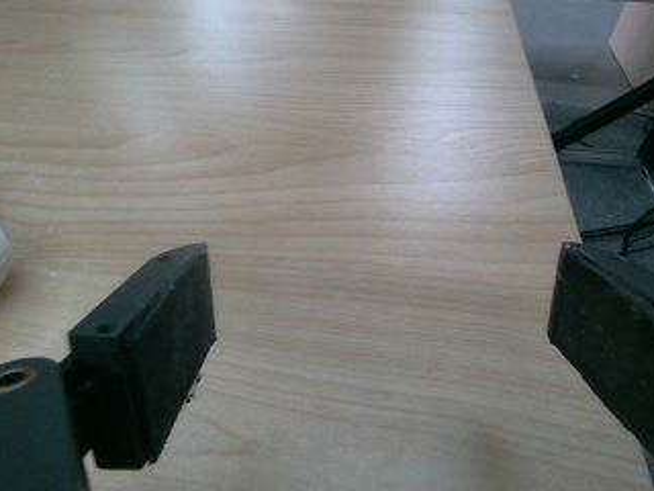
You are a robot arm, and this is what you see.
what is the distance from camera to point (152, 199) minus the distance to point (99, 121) approx. -1.7 in
